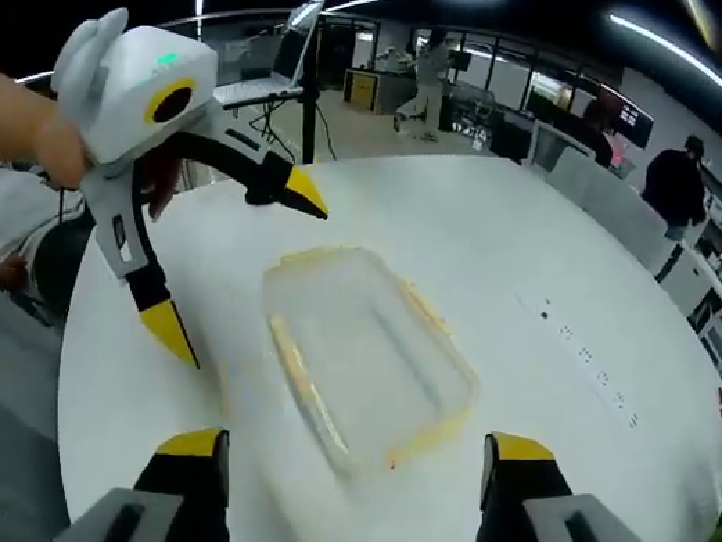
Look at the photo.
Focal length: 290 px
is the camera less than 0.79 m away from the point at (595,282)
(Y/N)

Y.

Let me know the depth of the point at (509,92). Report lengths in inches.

Approximately 150.8 in.

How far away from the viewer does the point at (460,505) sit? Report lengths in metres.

Its depth is about 0.166 m.

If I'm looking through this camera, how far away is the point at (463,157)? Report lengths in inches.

Depth: 30.5 in.

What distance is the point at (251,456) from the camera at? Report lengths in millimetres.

182 mm.

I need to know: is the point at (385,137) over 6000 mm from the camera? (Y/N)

N.

